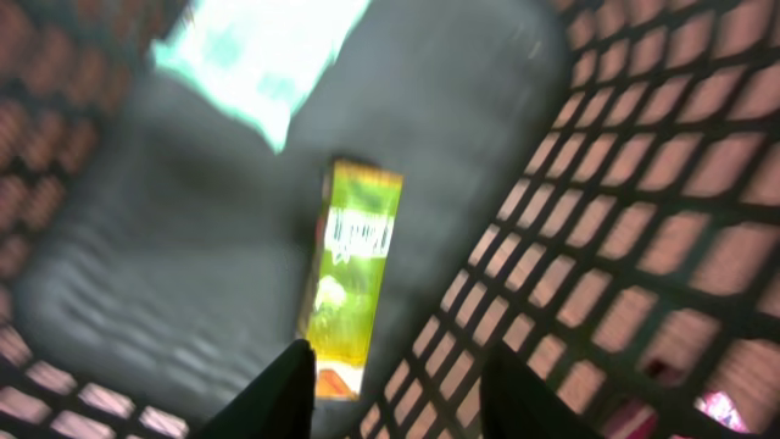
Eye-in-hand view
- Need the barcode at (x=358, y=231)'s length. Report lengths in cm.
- About 3.5 centimetres.
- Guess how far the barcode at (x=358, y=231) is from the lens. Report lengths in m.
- The depth is 0.215 metres.
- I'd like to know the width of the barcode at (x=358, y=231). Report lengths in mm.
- About 24 millimetres.
